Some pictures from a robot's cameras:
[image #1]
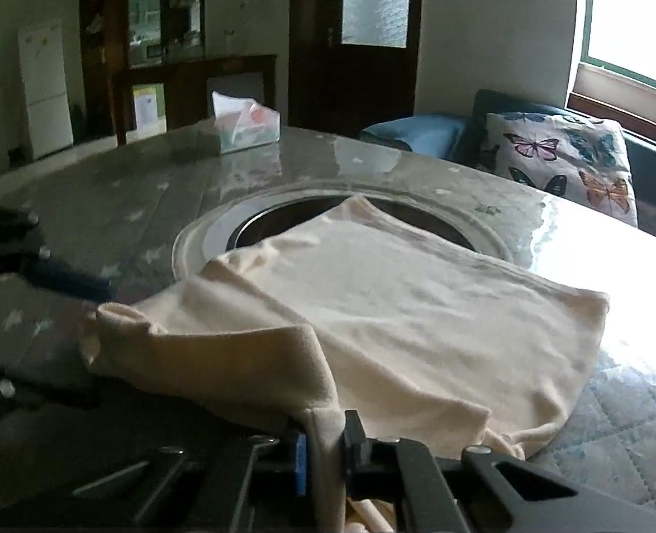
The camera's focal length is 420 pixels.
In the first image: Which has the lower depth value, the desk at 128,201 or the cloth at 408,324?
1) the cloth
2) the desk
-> 1)
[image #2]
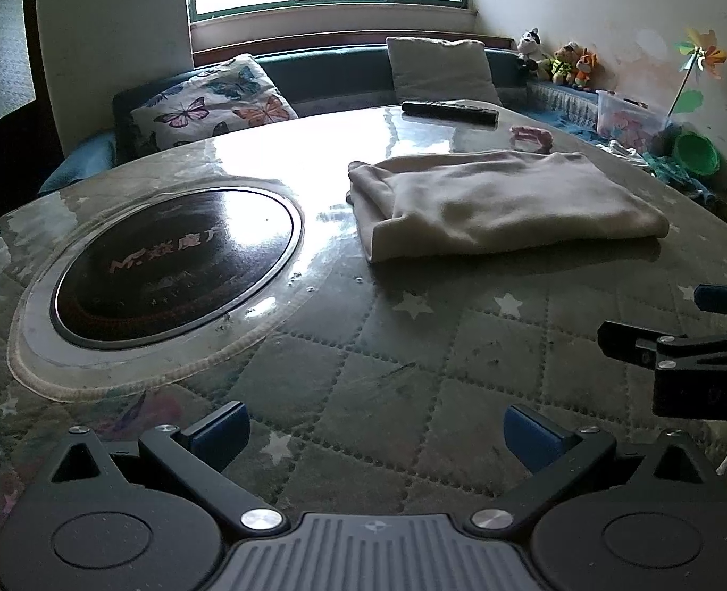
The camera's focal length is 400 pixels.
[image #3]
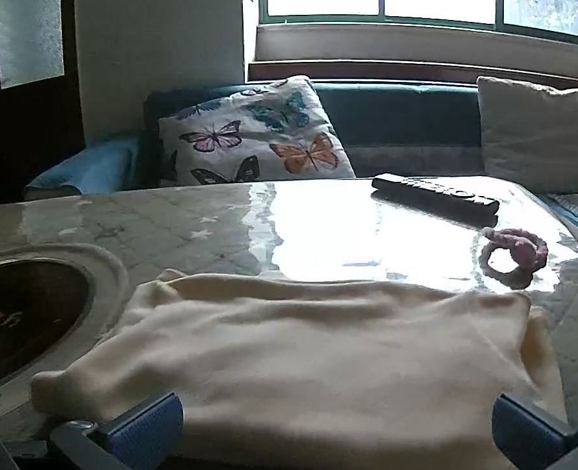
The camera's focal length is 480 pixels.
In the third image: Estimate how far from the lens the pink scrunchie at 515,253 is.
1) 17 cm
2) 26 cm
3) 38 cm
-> 3)
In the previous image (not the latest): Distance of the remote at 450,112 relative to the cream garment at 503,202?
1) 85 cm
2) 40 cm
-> 2)
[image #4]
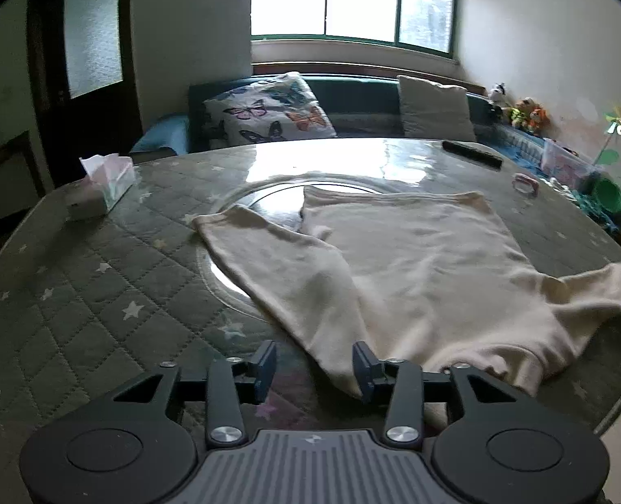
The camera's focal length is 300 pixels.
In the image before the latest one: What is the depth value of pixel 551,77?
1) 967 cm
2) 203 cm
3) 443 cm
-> 2)
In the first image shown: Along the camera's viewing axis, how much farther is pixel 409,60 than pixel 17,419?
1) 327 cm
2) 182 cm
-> 2)
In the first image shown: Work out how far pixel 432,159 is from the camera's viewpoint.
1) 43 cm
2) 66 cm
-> 2)
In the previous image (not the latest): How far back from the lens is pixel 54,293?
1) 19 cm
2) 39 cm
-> 2)
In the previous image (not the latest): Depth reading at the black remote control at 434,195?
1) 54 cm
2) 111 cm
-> 1)
